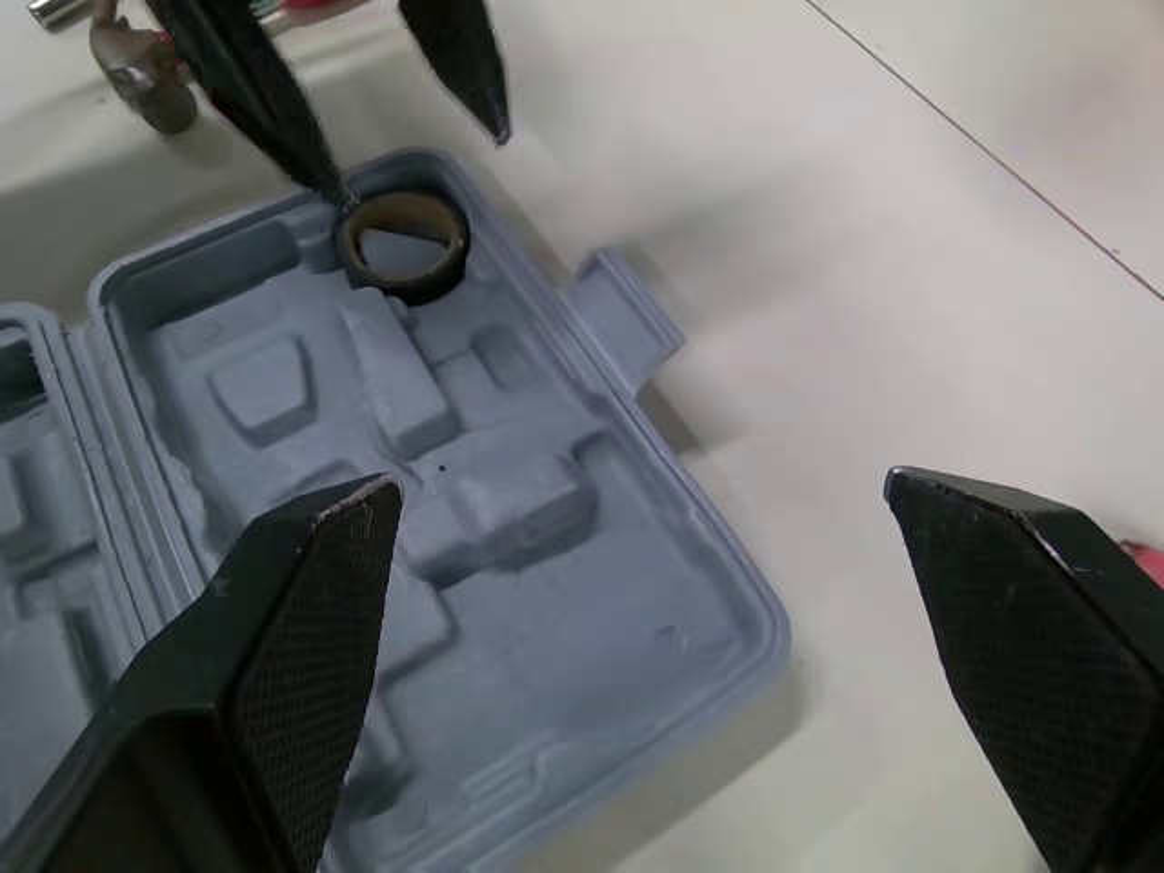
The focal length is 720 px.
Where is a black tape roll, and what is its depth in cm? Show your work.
Pixel: (410, 213)
Endpoints: (337, 247), (468, 247)
Size in pixels = 468 - 337 = 131 px
Actual size: about 4.2 cm
Distance from the camera = focal length * actual size / size in pixels = 720 * 4.2 / 131 = 23.1 cm
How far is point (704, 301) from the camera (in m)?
0.232
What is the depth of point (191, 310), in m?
0.222
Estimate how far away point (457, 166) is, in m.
0.236
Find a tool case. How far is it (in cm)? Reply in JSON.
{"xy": [579, 613], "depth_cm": 17.5}
